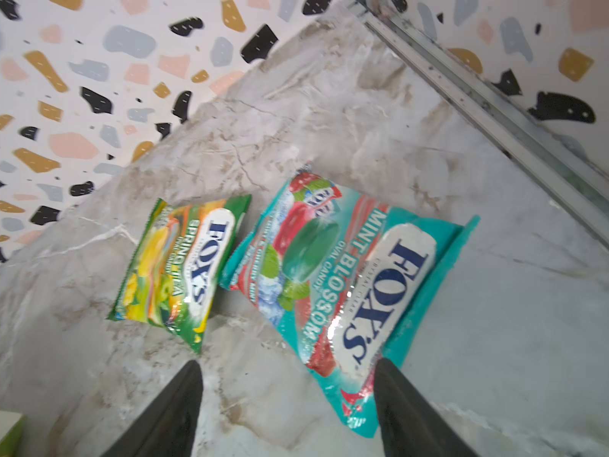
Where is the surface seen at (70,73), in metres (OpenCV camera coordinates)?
(-0.316, -0.196, 0.323)

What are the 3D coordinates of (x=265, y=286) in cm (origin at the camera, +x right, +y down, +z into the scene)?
(-3.0, 4.1, 19.3)

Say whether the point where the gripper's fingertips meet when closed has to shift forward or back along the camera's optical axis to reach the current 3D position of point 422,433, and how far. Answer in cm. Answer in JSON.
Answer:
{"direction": "back", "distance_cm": 3.0}

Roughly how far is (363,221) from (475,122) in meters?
0.135

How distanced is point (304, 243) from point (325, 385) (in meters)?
0.087

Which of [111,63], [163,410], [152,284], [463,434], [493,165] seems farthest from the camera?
[111,63]

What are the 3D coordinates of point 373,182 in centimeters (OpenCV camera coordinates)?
(6.0, -3.8, 23.0)

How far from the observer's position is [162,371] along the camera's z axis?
0.241 meters

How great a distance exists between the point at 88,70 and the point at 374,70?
37.5cm

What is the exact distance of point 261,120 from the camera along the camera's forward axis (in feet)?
1.058

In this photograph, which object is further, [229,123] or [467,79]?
[229,123]

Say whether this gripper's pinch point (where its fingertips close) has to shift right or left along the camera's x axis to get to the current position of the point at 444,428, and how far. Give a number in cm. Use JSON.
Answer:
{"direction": "right", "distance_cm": 4.0}

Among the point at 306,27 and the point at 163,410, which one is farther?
the point at 306,27

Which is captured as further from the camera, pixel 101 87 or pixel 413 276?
pixel 101 87

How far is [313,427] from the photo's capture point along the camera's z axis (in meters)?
0.179

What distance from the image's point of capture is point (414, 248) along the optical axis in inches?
6.28

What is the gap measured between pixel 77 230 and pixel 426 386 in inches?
20.29

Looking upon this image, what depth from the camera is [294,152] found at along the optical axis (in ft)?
0.921

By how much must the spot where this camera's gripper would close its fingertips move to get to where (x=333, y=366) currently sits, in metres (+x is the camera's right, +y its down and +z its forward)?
(0.024, 0.032, 0.069)

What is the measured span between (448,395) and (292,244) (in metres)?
0.131

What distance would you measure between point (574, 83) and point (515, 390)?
0.690ft

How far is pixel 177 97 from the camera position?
0.394 m

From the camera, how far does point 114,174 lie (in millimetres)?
449

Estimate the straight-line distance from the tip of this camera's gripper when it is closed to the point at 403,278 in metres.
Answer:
0.090

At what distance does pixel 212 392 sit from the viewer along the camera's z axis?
0.214 meters

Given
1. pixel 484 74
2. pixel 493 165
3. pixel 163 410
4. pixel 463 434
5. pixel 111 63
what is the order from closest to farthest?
pixel 163 410 → pixel 463 434 → pixel 493 165 → pixel 484 74 → pixel 111 63

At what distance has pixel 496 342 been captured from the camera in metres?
0.162
